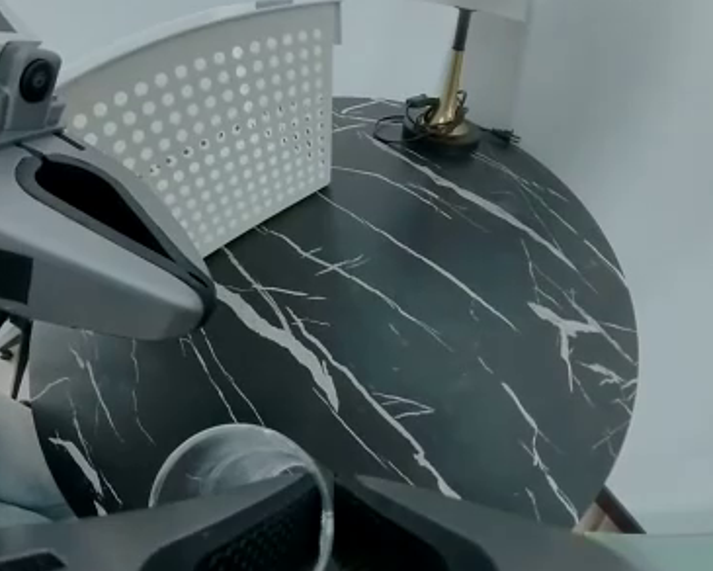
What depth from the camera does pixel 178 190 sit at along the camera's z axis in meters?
0.24

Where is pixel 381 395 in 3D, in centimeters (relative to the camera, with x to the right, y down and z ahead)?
(2.1, 8.7, 22.3)

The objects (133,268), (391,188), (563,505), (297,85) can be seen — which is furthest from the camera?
(391,188)

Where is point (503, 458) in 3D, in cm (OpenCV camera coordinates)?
(11.7, 13.0, 19.3)

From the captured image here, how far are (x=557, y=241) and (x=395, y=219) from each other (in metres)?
0.21

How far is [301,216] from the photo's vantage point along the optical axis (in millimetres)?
352

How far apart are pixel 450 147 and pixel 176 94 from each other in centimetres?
38.9

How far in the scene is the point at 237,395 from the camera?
21.9 centimetres

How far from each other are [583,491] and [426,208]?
1.104ft

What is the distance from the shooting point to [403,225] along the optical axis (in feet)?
1.13

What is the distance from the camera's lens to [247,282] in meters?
0.29

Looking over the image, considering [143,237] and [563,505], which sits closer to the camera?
[143,237]

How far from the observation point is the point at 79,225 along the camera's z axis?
0.07 meters

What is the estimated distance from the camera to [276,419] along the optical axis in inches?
8.22

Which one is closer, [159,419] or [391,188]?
[159,419]

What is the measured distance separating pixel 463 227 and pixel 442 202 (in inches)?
1.97

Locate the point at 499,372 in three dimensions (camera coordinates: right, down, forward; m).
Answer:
(0.125, 0.072, 0.237)

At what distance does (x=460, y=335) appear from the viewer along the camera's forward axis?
258mm

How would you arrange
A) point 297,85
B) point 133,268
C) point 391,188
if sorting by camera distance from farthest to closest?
point 391,188, point 297,85, point 133,268

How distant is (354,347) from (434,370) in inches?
2.79

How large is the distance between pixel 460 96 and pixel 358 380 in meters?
0.47

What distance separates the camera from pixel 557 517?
0.16 meters

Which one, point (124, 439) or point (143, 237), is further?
point (124, 439)
